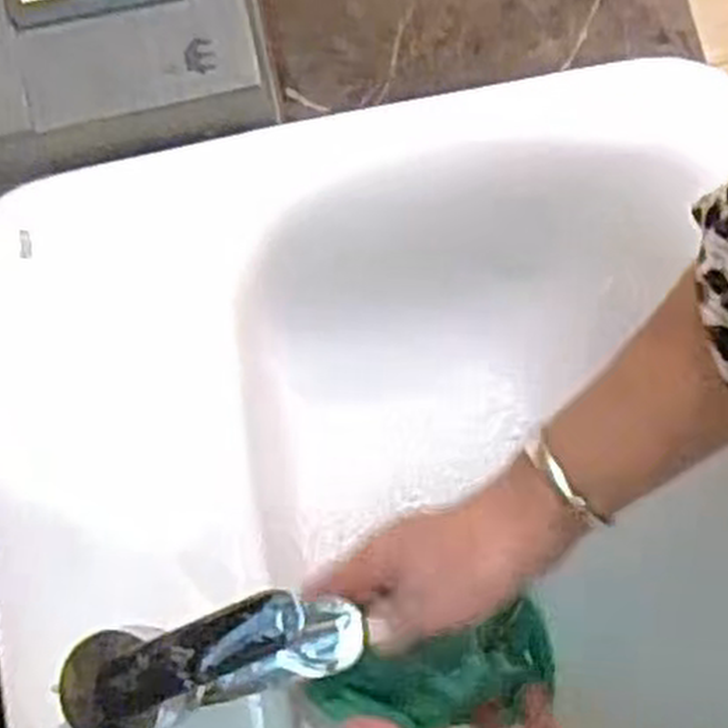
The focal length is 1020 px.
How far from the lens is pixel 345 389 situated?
0.62m

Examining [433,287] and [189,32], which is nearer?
[189,32]

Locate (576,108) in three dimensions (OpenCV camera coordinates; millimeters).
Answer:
(118, -141, 563)

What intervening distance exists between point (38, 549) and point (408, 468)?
0.22 m

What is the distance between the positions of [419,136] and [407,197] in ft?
0.12

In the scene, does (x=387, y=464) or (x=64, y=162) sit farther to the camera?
(x=387, y=464)

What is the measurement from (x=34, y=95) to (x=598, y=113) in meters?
0.30

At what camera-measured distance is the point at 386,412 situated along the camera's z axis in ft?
2.06

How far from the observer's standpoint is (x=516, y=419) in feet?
2.05

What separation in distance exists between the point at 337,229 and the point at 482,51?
0.19 meters

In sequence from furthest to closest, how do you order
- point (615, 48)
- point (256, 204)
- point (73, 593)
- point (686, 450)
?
point (615, 48) > point (256, 204) > point (73, 593) > point (686, 450)

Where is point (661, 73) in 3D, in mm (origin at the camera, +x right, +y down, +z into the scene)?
(164, -159, 557)

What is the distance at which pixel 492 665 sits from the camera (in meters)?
0.54

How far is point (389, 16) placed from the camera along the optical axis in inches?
27.46

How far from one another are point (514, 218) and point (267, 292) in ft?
0.49

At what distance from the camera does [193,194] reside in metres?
0.57

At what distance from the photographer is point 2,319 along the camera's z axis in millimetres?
553

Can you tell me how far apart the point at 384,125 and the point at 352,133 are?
1.8cm

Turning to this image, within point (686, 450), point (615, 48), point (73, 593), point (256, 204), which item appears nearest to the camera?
point (686, 450)

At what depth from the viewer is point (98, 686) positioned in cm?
38.8

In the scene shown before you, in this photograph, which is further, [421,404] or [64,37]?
[421,404]

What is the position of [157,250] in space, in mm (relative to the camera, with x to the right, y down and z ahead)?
(-111, -61, 568)

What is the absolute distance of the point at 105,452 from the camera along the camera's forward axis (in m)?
0.55
